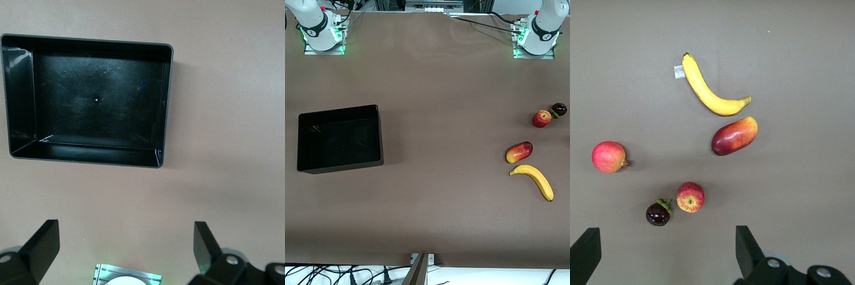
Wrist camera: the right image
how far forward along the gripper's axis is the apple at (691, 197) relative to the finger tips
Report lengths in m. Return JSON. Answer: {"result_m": 0.374}
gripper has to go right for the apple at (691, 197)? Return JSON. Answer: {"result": true}
